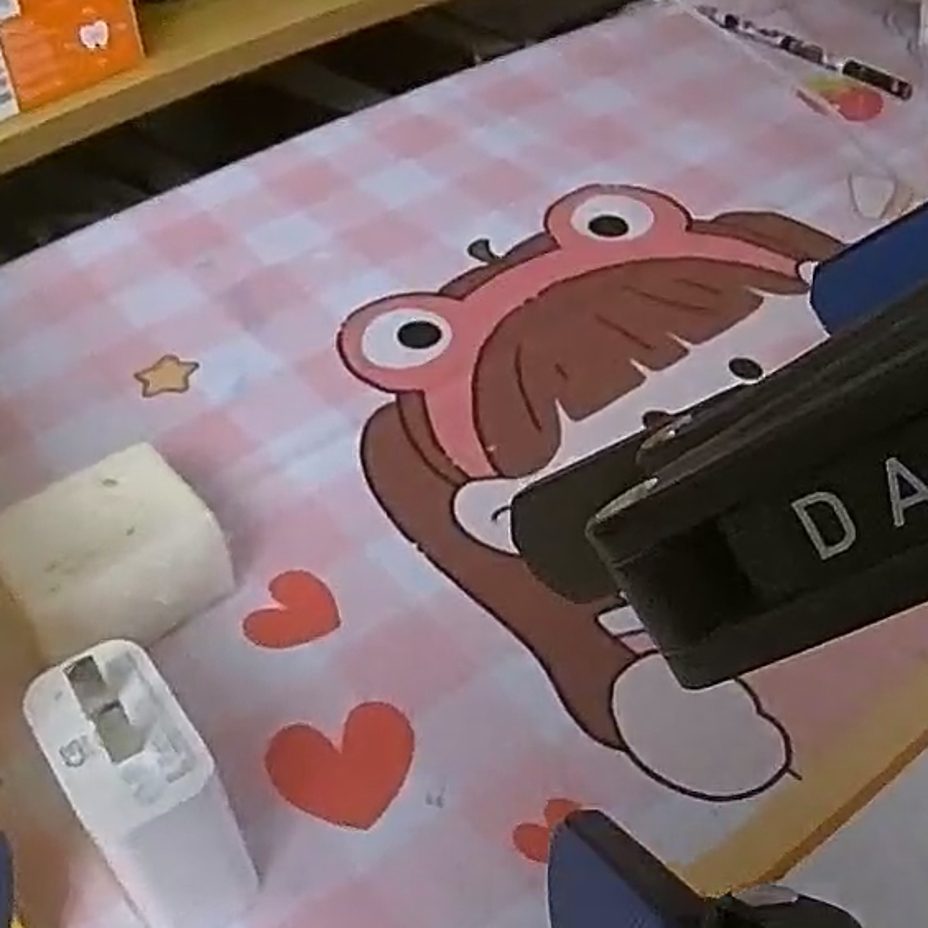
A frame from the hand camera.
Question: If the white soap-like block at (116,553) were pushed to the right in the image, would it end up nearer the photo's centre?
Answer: yes

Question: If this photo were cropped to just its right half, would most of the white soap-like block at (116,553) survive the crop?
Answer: no

